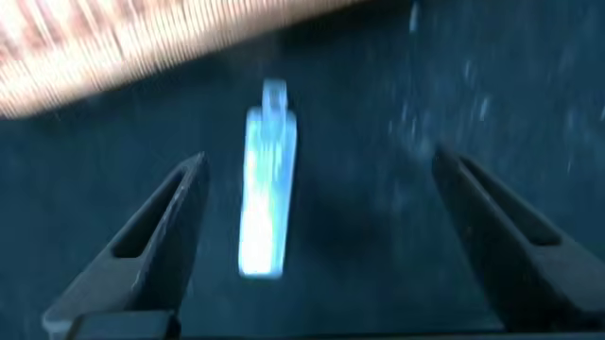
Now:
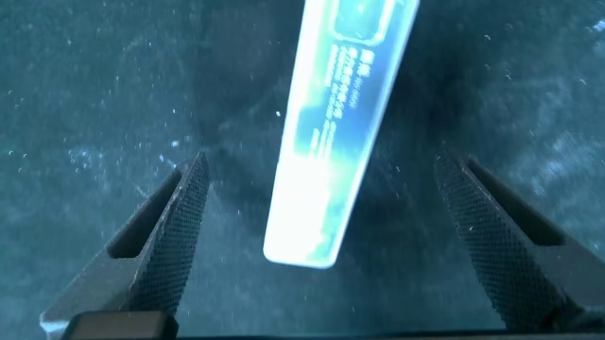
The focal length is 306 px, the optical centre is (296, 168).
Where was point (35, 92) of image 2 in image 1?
[119, 178]
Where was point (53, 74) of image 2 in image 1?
[130, 168]
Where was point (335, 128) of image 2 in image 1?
[270, 183]
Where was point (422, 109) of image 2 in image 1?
[316, 170]
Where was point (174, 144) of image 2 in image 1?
hidden
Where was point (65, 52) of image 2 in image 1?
[137, 158]
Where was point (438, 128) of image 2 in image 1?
[327, 180]
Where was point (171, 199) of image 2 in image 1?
on the gripper
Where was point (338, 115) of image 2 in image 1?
[270, 177]
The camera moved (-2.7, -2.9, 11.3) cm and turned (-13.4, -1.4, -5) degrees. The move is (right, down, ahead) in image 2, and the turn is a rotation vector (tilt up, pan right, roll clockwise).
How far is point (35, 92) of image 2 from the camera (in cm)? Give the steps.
Match in image 1: (119, 178)
Lens distortion: small
Corrected for the turn = (119, 178) rotated by (13.4, 1.4, 5) degrees = (127, 90)
Shift in x = 127 - 35 = 92 px
Pixels from centre = 127 - 296 = -169 px
Depth = (focal length × move right - pixels from centre × move ahead) / shift = (306 × (-2.7) - (-169) × 11.3) / 92 = (-826.2 - (-1909.7)) / 92 = 1083.5 / 92 = 11.8 cm
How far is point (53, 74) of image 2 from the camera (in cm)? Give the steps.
Match in image 1: (130, 168)
Lens distortion: small
Corrected for the turn = (130, 168) rotated by (13.4, 1.4, 5) degrees = (138, 81)
Shift in x = 138 - 53 = 85 px
Pixels from centre = 138 - 296 = -158 px
Depth = (focal length × move right - pixels from centre × move ahead) / shift = (306 × (-2.7) - (-158) × 11.3) / 85 = (-826.2 - (-1785.4)) / 85 = 959.2 / 85 = 11.3 cm
